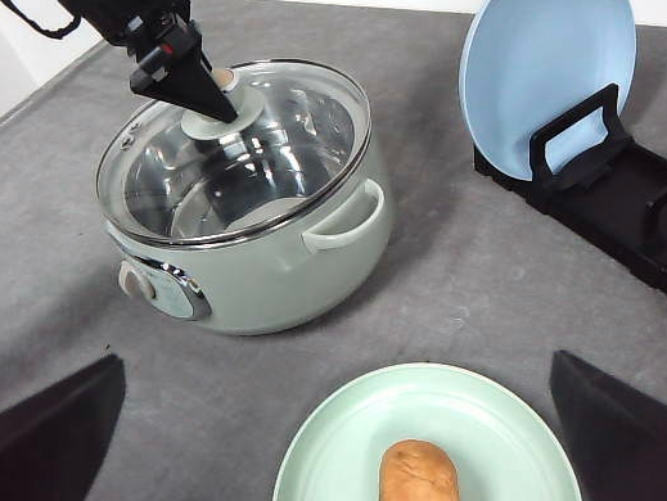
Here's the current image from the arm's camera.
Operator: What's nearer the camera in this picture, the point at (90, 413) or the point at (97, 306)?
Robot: the point at (90, 413)
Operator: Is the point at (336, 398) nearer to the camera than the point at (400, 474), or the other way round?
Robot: the point at (400, 474)
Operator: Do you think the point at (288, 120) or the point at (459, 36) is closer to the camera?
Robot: the point at (288, 120)
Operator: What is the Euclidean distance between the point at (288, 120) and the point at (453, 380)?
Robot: 293 millimeters
